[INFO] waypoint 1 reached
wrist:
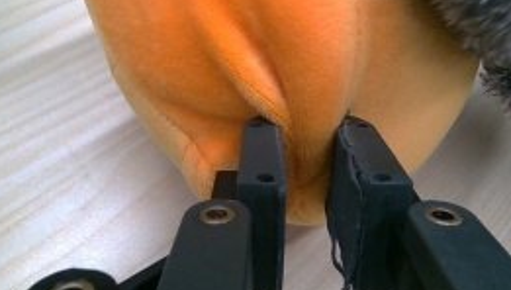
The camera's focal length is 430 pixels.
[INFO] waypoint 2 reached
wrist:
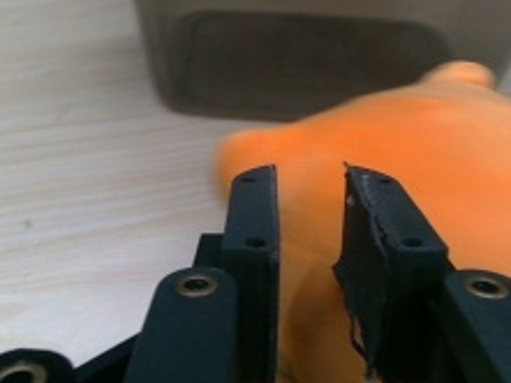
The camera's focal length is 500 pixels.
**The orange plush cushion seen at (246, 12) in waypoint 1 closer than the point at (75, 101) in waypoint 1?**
Yep.

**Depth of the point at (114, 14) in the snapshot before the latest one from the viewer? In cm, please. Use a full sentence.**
Seen from the camera, the point at (114, 14) in the snapshot before the latest one lies at a depth of 9.8cm.

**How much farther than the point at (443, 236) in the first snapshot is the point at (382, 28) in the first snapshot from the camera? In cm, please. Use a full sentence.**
Relative to the camera, the point at (382, 28) in the first snapshot is deeper than the point at (443, 236) in the first snapshot by 2.6cm.

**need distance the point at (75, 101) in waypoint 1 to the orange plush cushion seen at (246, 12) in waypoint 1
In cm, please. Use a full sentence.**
The distance of the point at (75, 101) in waypoint 1 from the orange plush cushion seen at (246, 12) in waypoint 1 is about 10.5cm.

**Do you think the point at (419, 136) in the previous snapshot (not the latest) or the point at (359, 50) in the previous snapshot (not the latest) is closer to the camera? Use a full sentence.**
Between the point at (419, 136) in the previous snapshot (not the latest) and the point at (359, 50) in the previous snapshot (not the latest), the one closer to the camera is the point at (359, 50) in the previous snapshot (not the latest).

